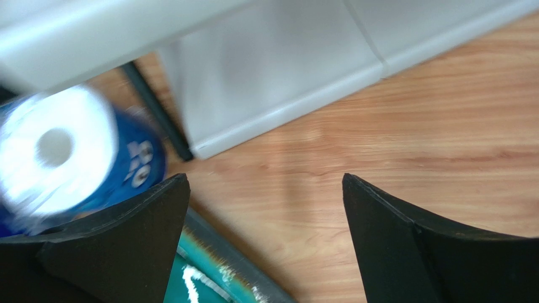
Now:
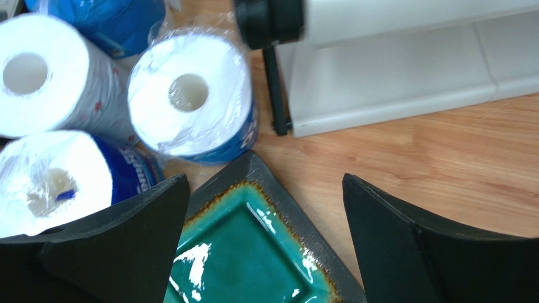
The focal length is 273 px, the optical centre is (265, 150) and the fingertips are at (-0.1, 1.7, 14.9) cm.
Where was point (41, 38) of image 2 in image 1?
out of view
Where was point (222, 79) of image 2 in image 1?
[85, 125]
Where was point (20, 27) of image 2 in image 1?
out of view
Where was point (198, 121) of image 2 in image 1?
[68, 172]
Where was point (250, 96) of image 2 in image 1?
[116, 133]
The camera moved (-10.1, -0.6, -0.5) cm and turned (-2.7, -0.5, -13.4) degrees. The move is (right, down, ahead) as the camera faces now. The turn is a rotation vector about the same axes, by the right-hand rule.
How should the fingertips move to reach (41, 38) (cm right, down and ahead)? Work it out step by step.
Match in image 1: out of view, so can't triangulate
Depth: about 22.8 cm
Right of the camera: about -19.1 cm
Down from the camera: about -9.5 cm
Offset = (right, down, depth) - fingertips = (-19.1, -9.5, 22.8) - (-0.1, 1.7, 14.9) = (-19.0, -11.2, 7.9) cm
Between the fingers? no
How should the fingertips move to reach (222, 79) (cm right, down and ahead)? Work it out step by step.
Match in image 1: (85, 125)
Lens distortion: small
Corrected for the turn = (85, 125) rotated by (2.7, 0.5, 13.4) degrees = (99, 71)
Disparity in x = 99 - 222 = -123 px
Pixels from centre = 99 - 265 = -166 px
Depth = (focal length * move right - pixels from centre * move ahead) / disparity = (273 * (-10.1) - (-166) * (-0.5)) / (-123) = (-2757.3 - 83) / (-123) = -2840.3 / (-123) = 23.1 cm
Right of the camera = (x - centre x) * depth / focal length = (222 - 265) * 23.1 / 273 = -3.6 cm
Down from the camera = (y - centre y) * depth / focal length = (79 - 150) * 23.1 / 273 = -6.0 cm
Offset = (right, down, depth) - fingertips = (-3.6, -6.0, 23.1) - (-0.1, 1.7, 14.9) = (-3.5, -7.7, 8.2) cm
Between the fingers? no
